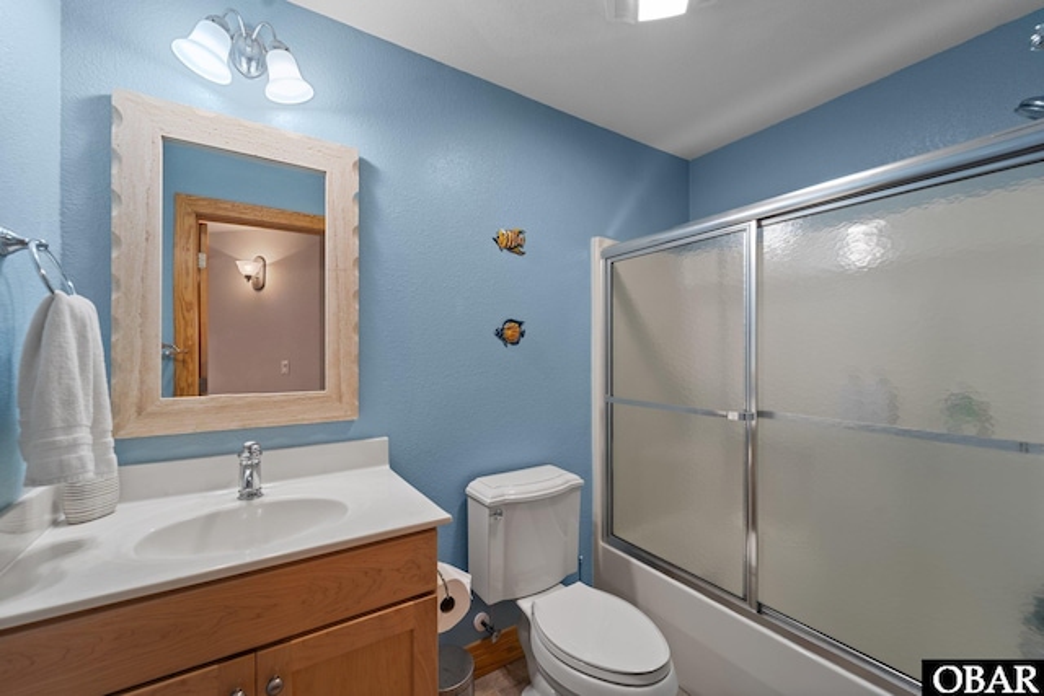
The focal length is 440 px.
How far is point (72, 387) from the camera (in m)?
0.85
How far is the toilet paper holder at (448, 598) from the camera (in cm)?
135.0
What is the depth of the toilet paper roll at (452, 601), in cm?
135.8
